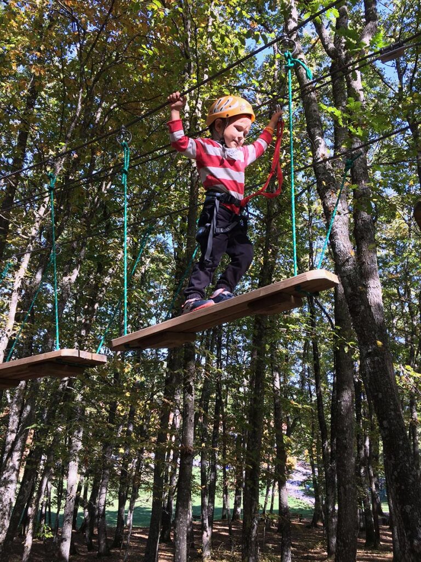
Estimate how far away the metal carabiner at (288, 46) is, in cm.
341.4
